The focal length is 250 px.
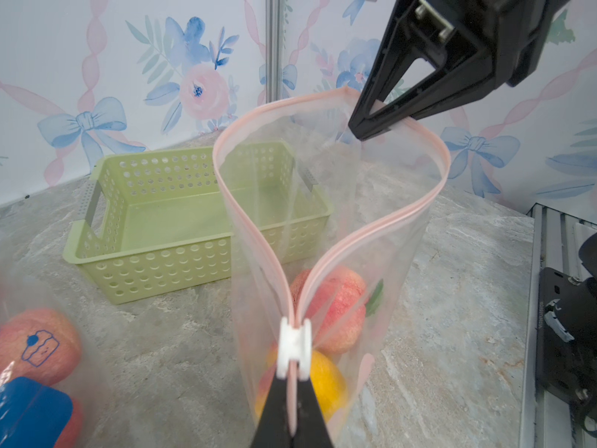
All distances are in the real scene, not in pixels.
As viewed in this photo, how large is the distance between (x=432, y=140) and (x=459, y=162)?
51.1cm

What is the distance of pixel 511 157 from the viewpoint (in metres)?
0.517

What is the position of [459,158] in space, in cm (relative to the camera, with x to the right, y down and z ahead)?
(36.0, -13.7, 57.4)

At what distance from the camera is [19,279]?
0.999 feet

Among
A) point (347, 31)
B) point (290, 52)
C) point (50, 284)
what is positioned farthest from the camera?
point (290, 52)

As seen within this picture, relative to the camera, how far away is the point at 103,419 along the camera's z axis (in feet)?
0.700

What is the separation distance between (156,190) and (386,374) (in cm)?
42.0

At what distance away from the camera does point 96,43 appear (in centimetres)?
43.4

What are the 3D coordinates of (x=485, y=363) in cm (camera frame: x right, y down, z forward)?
(20.7, 14.4, 28.0)

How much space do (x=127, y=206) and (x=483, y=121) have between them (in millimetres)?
687

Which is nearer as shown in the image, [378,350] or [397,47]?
[397,47]

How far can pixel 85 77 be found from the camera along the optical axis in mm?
440

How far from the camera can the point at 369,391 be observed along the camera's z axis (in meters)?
0.250

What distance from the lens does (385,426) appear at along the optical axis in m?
0.230

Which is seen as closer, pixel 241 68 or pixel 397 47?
pixel 397 47

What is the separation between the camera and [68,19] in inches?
15.61

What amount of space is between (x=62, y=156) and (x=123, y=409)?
1.501ft
